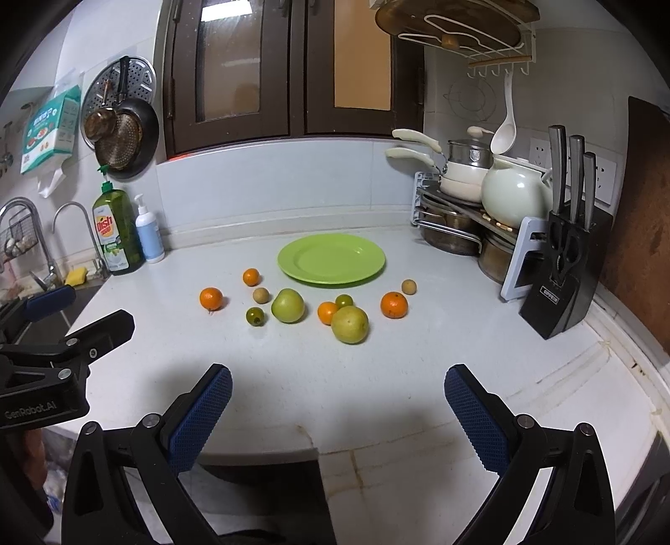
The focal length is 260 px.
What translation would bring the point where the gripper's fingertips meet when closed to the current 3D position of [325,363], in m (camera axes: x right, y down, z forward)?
(-0.018, 0.059, 0.192)

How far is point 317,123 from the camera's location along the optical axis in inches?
24.06

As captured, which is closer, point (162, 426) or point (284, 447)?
point (162, 426)

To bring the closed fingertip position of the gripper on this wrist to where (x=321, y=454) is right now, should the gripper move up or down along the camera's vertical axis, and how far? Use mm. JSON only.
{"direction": "down", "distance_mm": 128}

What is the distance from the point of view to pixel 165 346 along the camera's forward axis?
12.88 inches

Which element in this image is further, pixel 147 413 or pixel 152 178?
pixel 152 178

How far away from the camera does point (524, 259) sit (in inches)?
15.00

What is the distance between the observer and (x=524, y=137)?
0.45m

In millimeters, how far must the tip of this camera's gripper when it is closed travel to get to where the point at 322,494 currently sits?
176

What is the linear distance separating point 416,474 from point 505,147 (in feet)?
1.99

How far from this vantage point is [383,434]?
237 mm

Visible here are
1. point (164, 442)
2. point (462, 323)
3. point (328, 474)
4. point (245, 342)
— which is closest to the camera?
point (164, 442)

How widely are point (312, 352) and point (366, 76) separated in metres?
0.75

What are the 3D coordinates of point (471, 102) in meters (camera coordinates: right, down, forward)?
(0.358, -0.502, 0.495)

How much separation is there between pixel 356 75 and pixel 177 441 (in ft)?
2.74

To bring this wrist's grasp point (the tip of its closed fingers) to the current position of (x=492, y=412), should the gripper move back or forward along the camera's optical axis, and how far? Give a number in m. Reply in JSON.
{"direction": "back", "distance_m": 0.059}

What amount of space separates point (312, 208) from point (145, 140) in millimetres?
511

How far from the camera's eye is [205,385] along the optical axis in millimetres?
86

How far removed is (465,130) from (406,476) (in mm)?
786

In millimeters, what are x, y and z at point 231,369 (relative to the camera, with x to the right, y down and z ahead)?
(-140, 105, 306)

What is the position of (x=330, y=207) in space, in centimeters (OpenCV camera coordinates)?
(-2.4, -22.4, 69.4)

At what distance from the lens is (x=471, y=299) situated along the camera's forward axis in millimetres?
441

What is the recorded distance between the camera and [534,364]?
29.8 centimetres

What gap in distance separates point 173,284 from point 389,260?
0.48 meters

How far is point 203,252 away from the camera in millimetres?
606

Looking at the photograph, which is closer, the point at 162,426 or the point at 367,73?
the point at 162,426

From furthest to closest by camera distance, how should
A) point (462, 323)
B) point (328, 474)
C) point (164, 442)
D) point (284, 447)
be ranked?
1. point (462, 323)
2. point (284, 447)
3. point (328, 474)
4. point (164, 442)
